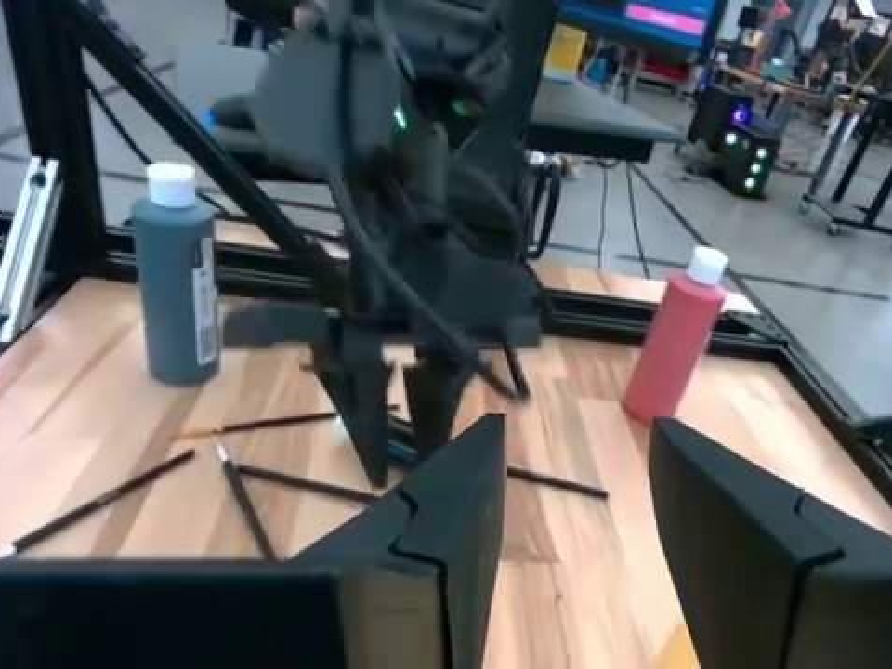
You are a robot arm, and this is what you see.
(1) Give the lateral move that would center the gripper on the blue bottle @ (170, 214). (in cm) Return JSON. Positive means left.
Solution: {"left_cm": 24.3}
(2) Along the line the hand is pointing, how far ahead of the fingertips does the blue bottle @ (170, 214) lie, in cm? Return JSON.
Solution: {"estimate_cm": 30.1}
